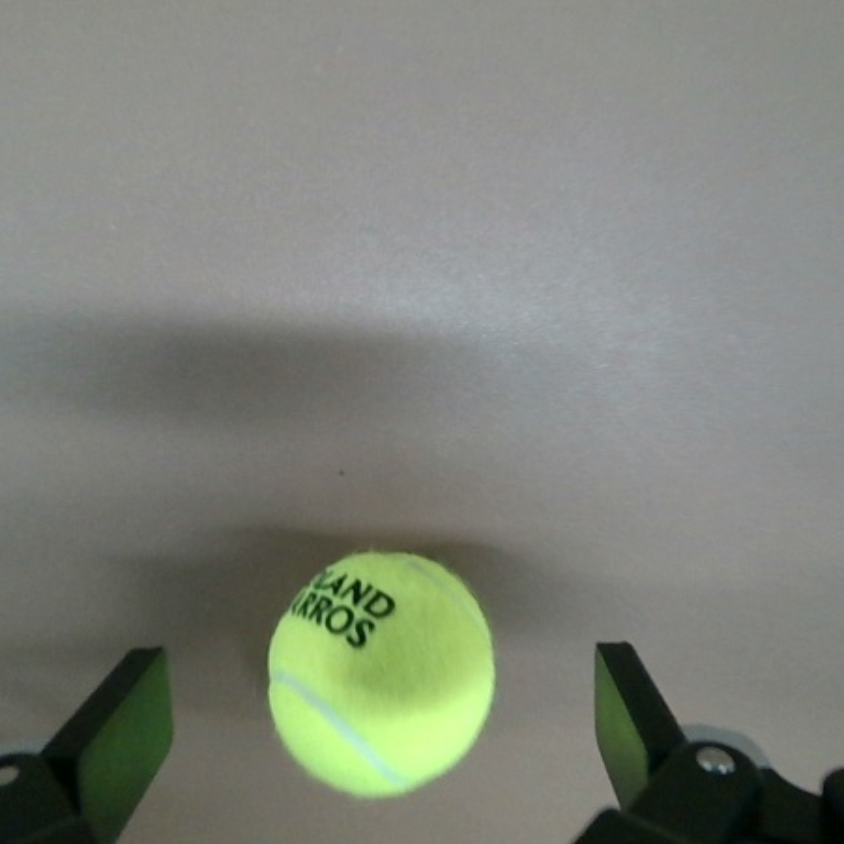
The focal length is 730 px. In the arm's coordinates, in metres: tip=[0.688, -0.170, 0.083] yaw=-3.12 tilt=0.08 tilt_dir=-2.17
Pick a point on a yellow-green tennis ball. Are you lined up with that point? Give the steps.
Yellow-green tennis ball: at (382, 646)
Going straight down, the gripper lands at: (384, 615)
Offset right in the image ~ -0.001 m
Offset up in the image ~ -0.007 m
Image right, in the arm's axes = (cos(yaw), sin(yaw)) = (cos(-3.12), sin(-3.12)) = (-1.000, -0.022)
Image up, in the arm's axes = (-sin(yaw), cos(yaw)) = (0.022, -1.000)
Move = offset right * image right + offset up * image up = -0.001 * (-1.000, -0.022) + (-0.007) * (0.022, -1.000) = (0.001, 0.007) m
Goal = tip + move = (0.688, -0.170) + (0.001, 0.007) = (0.689, -0.163) m
Distance to move = sqrt(0.001**2 + 0.007**2) = 0.007 m
Lined up (within 0.02 m)? 0.007 < 0.02, so yes
